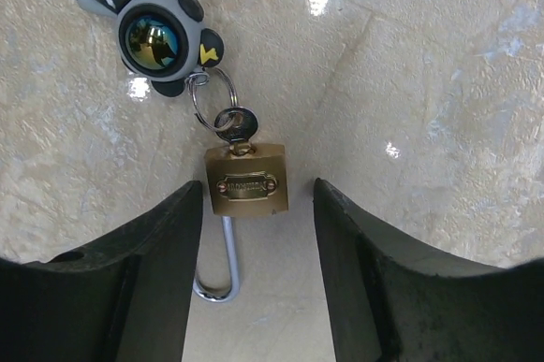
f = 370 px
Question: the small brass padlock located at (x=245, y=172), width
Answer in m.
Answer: 0.029 m.

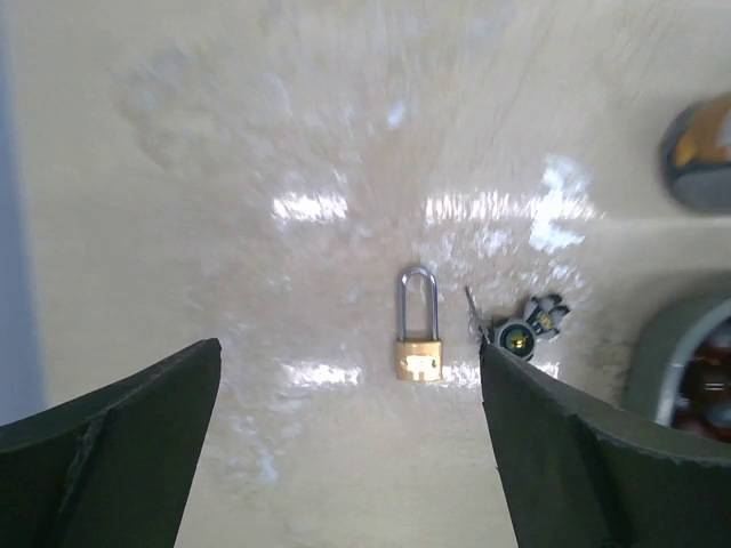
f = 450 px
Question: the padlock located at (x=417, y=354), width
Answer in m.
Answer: 0.025 m.

